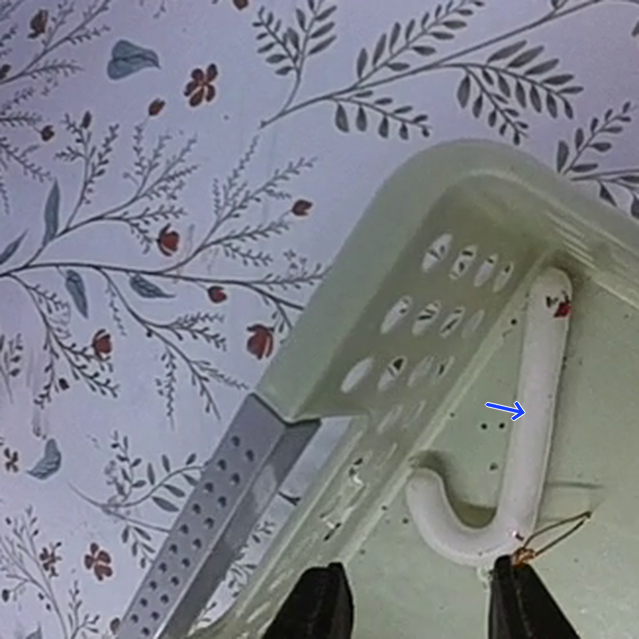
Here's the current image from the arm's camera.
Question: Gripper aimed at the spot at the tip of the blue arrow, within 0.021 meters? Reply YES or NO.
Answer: NO

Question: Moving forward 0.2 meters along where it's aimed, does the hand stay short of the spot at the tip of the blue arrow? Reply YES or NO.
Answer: NO

